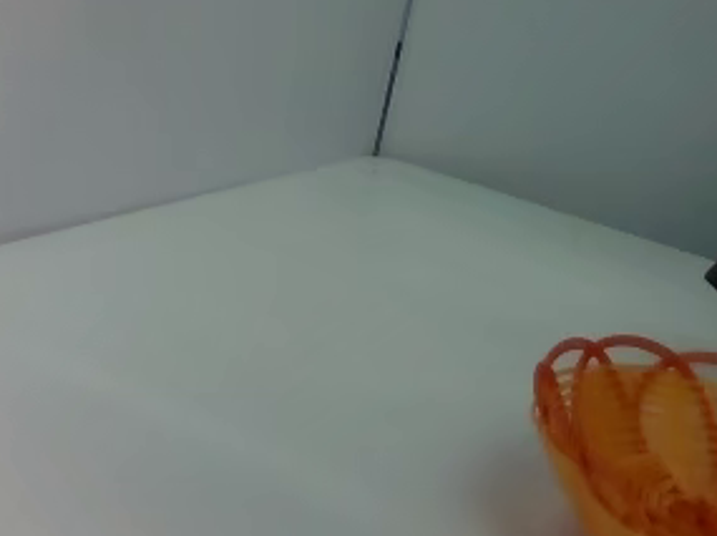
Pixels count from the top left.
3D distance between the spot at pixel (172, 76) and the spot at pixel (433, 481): 27.0 cm
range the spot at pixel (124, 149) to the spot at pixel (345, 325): 13.7 cm
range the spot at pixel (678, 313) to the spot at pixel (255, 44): 24.0 cm
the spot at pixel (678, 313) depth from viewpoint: 72.6 cm
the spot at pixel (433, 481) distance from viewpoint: 49.3 cm
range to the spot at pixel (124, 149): 67.4 cm
